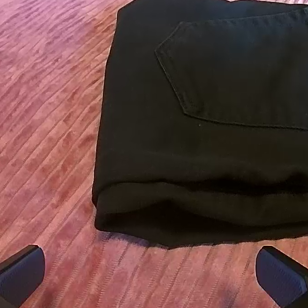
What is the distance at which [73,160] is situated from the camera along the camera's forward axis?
26.6cm

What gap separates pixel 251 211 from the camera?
21.2 centimetres

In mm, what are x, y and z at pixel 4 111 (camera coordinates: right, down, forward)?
(-139, -41, 301)

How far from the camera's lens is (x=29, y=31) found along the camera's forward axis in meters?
0.391

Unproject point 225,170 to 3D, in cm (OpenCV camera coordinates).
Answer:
(4.4, 1.0, 21.2)

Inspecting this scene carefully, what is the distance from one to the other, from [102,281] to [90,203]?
0.059 m

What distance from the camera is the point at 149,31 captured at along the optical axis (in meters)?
0.308

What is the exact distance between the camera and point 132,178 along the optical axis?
210 mm

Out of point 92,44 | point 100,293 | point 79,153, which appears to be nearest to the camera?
point 100,293

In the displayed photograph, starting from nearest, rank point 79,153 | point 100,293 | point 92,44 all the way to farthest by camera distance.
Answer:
point 100,293, point 79,153, point 92,44

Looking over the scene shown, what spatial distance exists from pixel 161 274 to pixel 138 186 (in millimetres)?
56

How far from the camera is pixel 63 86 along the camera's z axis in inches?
12.71

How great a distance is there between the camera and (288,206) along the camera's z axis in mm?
215

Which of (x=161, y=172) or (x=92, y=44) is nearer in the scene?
(x=161, y=172)

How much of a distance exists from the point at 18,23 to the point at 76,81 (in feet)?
0.530

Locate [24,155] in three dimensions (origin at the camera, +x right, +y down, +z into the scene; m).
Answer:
(-0.105, 0.000, 0.268)

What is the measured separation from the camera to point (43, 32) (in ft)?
1.276

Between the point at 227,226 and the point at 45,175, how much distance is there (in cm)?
14.0

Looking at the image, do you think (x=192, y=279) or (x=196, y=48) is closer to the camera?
(x=192, y=279)

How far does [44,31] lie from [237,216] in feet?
1.051

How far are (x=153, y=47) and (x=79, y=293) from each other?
0.208m

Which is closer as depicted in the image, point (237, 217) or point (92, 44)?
point (237, 217)

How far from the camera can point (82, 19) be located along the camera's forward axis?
0.413 meters
